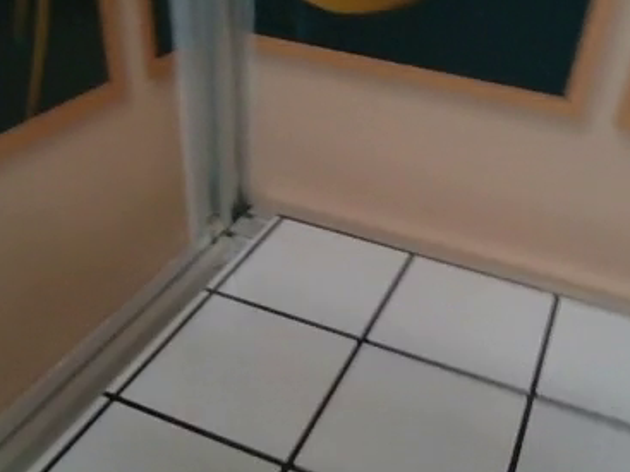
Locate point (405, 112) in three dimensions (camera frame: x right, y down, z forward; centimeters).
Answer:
(6.2, -8.3, 47.0)

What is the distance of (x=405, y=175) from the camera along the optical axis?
493mm

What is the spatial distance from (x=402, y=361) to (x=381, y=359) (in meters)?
0.012

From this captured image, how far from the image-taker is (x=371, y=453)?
1.068 ft

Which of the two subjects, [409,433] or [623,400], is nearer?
[409,433]

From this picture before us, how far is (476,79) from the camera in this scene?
1.443 ft

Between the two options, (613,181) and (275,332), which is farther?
(613,181)

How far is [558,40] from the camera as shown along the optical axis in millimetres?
409

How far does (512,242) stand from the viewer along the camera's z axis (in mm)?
482

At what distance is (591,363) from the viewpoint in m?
0.386

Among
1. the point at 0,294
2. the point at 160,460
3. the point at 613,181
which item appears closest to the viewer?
the point at 160,460

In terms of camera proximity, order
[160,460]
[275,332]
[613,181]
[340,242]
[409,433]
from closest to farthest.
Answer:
[160,460], [409,433], [275,332], [613,181], [340,242]

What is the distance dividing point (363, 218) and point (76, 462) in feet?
0.928

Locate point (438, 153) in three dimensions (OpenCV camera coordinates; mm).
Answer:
(86, -56, 475)

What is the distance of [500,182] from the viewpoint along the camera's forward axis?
465 millimetres

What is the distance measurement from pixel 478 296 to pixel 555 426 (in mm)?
112

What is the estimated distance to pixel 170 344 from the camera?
0.386m

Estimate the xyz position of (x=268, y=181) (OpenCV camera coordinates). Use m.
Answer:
(-0.036, -0.042, 0.545)

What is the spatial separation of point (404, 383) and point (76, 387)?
0.176m

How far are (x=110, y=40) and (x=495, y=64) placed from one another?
0.233m

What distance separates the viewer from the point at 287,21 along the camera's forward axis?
0.476m

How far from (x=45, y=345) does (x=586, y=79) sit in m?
0.353

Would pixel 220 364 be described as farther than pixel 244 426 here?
Yes
